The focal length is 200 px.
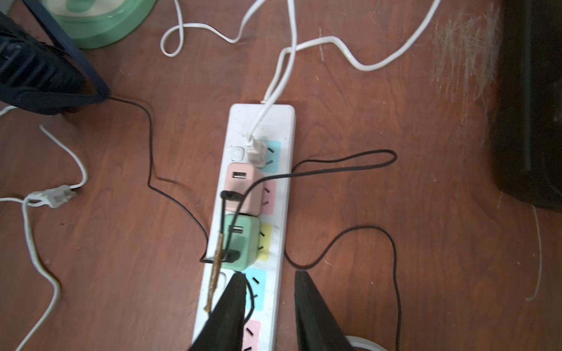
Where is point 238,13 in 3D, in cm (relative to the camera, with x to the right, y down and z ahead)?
(-5.5, -23.1, 30.3)

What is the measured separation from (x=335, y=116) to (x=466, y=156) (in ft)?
0.48

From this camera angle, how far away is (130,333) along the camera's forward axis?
0.22m

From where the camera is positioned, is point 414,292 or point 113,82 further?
point 113,82

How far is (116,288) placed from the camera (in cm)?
23.6

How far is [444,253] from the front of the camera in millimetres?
199

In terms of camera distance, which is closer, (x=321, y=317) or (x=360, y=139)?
(x=321, y=317)

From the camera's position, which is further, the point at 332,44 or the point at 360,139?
the point at 332,44

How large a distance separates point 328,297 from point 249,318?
0.269 feet

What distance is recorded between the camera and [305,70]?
265 mm

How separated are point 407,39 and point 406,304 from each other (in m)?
0.29

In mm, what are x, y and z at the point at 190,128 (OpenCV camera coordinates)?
(-115, -58, 270)

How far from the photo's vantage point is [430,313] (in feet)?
0.62

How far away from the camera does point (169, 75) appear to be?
0.967 ft

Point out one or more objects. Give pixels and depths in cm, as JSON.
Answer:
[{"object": "green adapter", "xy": [243, 243], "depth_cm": 15.5}]

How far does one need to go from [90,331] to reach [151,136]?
229mm

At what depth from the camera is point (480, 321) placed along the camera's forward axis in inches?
7.24

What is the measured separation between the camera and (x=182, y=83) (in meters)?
0.29
